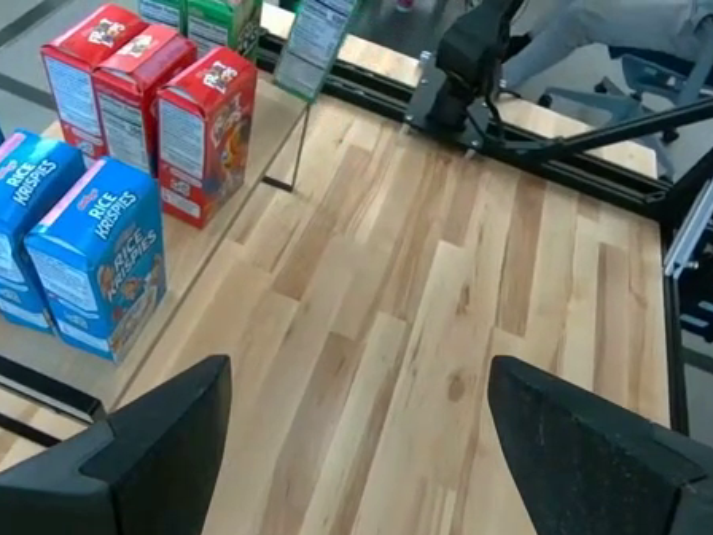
What's the distance between the gripper's fingertips and the green cereal box at pixel (226, 29)? Answer: ~16.1 inches
how much to nudge the hand left or right for the red box at pixel (206, 101) Answer: left by 3.4 inches
What's the sideways correction so the jaws line up with the blue rectangular cardboard cereal box at pixel (32, 169)? Answer: left by 6.8 inches
